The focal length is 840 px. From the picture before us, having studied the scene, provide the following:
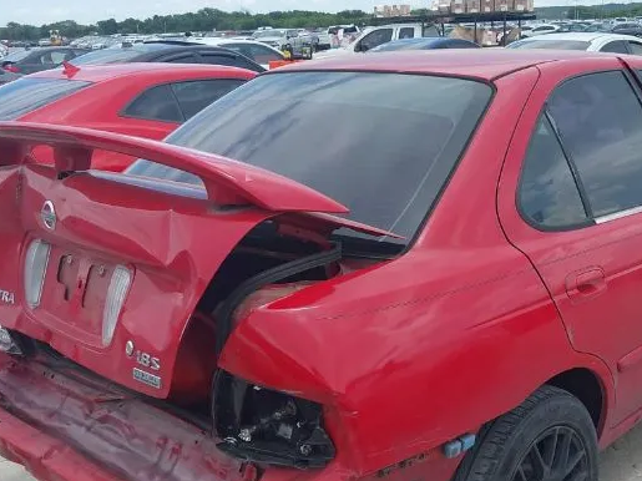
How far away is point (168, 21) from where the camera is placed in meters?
69.9

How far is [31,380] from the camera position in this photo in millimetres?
2849

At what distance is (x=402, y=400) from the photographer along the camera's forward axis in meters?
2.00

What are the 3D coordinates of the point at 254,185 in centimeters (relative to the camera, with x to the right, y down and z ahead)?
(-15, -13, 201)

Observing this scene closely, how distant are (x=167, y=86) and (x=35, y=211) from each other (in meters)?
4.06

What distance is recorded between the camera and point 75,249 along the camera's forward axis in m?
2.44

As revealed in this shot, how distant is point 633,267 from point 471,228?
73 cm

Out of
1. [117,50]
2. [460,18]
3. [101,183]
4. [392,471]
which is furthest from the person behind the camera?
[460,18]

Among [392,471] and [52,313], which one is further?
[52,313]

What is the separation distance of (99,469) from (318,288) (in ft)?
2.78

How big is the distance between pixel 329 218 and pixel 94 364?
0.73m

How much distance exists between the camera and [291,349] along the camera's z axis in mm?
1935

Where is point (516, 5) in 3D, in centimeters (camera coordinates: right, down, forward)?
(518, -622, 2222)

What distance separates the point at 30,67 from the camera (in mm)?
19919

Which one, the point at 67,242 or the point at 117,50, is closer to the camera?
the point at 67,242

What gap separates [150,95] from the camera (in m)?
6.35

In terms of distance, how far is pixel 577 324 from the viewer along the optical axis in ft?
8.11

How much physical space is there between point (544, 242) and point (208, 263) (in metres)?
1.03

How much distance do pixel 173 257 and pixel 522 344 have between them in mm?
960

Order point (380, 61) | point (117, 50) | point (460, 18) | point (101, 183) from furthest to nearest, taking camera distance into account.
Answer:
point (460, 18), point (117, 50), point (380, 61), point (101, 183)

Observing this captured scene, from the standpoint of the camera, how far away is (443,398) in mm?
2080

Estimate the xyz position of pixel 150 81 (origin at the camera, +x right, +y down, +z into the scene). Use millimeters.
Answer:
(-1246, -1164, 6386)

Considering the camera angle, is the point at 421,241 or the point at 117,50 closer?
the point at 421,241
